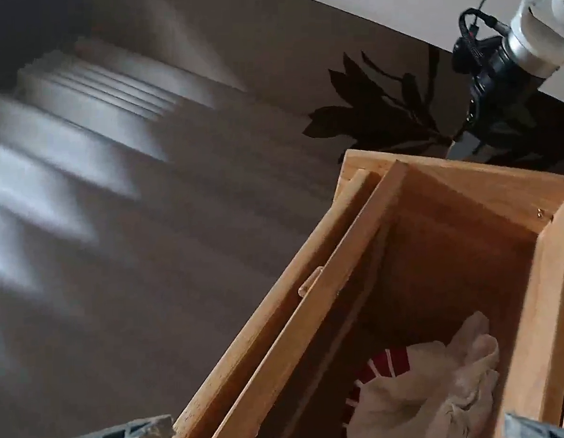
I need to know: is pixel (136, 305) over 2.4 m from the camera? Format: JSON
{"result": false}

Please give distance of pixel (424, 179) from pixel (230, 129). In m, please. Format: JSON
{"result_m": 1.50}

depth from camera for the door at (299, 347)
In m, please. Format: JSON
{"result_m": 0.31}

